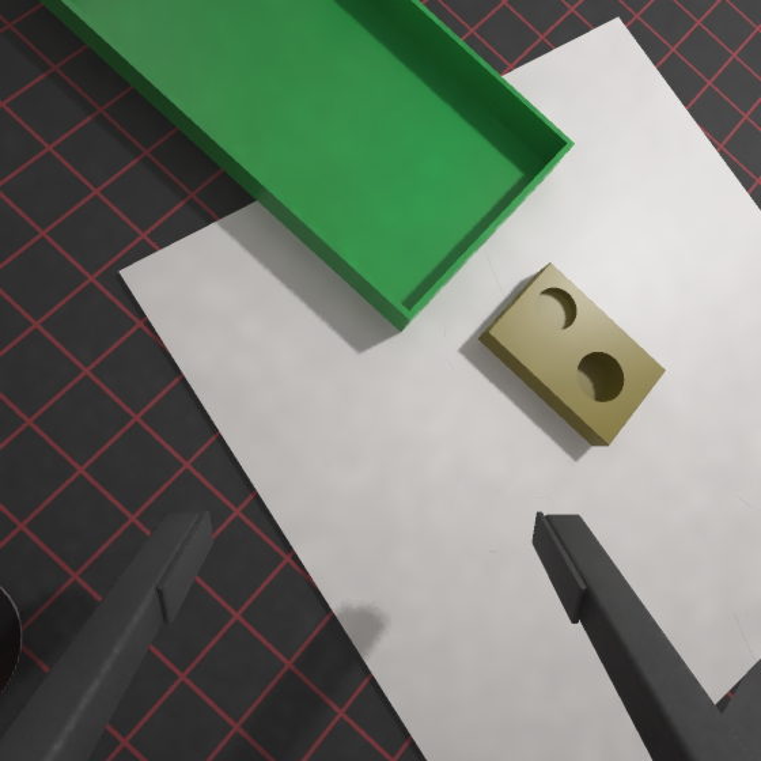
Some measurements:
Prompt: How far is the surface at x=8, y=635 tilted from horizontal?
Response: 90 degrees.

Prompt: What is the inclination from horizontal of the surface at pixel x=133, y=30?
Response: 0 degrees.

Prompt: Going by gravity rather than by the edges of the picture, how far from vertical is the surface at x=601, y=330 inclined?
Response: 90 degrees.

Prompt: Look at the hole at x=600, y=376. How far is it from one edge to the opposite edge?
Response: 23mm.

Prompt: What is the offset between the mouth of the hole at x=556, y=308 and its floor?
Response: 4mm.

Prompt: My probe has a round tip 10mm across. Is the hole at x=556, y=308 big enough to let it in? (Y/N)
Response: Y.

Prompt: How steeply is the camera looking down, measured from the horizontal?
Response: 78 degrees.

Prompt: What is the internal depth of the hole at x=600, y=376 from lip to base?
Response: 11mm.

